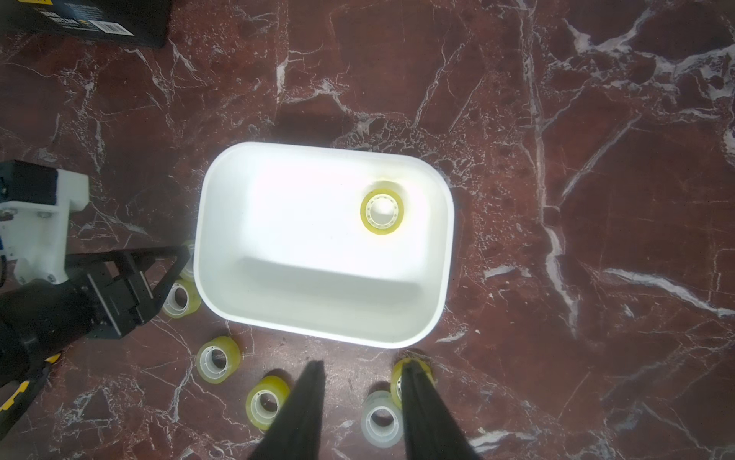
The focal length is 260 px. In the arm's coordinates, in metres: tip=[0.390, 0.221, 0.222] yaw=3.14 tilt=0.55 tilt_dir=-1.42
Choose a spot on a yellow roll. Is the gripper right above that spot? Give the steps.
Yellow roll: at (271, 385)
Spot straight below the gripper: (379, 290)
Error right in the image ≈ -0.125 m
Error up in the image ≈ -0.104 m
Image right, in the arm's axes = (cos(yaw), sin(yaw)) = (cos(3.14), sin(3.14)) = (-1.000, 0.002)
Image up, in the arm's axes = (-sin(yaw), cos(yaw)) = (-0.002, -1.000)
Move = error right × image right + error up × image up = -0.125 × (-1.000, 0.002) + (-0.104) × (-0.002, -1.000) = (0.125, 0.104) m
Goal = tip + move = (0.390, 0.221) + (0.125, 0.104) = (0.515, 0.325) m
Length of the move = √(0.125² + 0.104²) = 0.163 m
Lined up (within 0.02 m)? 0.163 ≥ 0.02, so no
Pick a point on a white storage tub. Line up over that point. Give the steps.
White storage tub: at (294, 269)
Spot straight below the gripper: (379, 290)
Error right in the image ≈ -0.102 m
Error up in the image ≈ 0.020 m
Image right, in the arm's axes = (cos(yaw), sin(yaw)) = (cos(3.14), sin(3.14)) = (-1.000, 0.002)
Image up, in the arm's axes = (-sin(yaw), cos(yaw)) = (-0.002, -1.000)
Move = error right × image right + error up × image up = -0.102 × (-1.000, 0.002) + 0.020 × (-0.002, -1.000) = (0.102, -0.020) m
Goal = tip + move = (0.390, 0.221) + (0.102, -0.020) = (0.492, 0.201) m
Length of the move = √(0.102² + (-0.020)²) = 0.104 m
Already lined up (within 0.02 m)? 0.104 ≥ 0.02, so no
